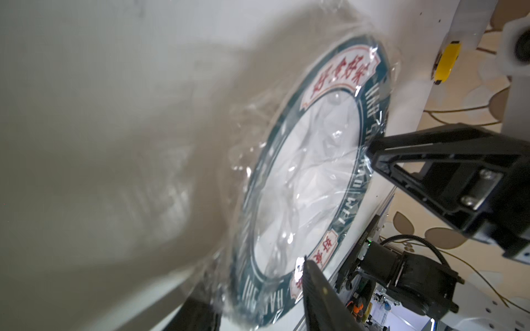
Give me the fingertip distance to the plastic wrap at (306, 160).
2 inches
